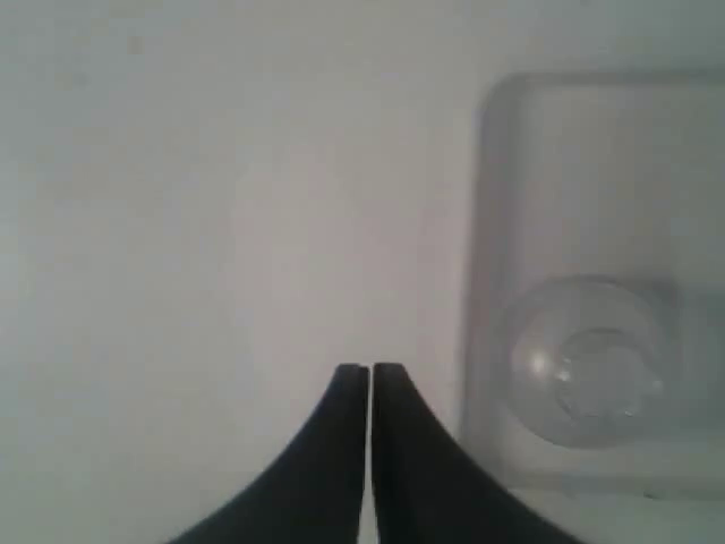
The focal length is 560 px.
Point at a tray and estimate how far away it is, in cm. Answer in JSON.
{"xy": [600, 147], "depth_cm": 31.4}
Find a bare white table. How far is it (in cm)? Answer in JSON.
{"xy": [203, 227], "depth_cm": 35.3}
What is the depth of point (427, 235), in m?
0.33
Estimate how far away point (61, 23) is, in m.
0.38
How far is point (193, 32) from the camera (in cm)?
35.9
